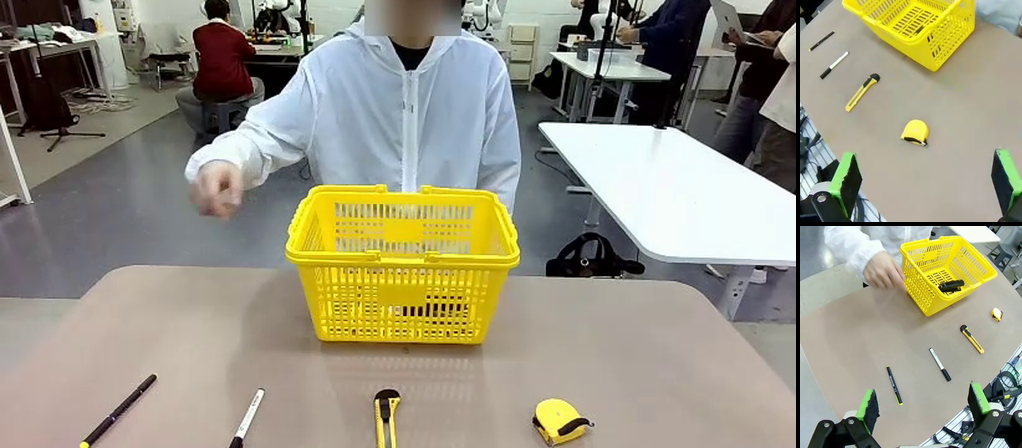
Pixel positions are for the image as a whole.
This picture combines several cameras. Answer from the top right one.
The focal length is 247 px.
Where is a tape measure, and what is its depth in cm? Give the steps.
Location: (915, 132)
Endpoints: (905, 127), (928, 135)
Size in pixels = √((928 - 905)² + (135 - 127)²) = 24 px
Real size ≈ 6.1 cm
Depth = focal length · real size / size in pixels = 247 · 6.1 / 24 = 62.8 cm
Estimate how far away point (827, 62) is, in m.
0.857
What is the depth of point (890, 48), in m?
0.795
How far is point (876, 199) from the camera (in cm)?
54.5
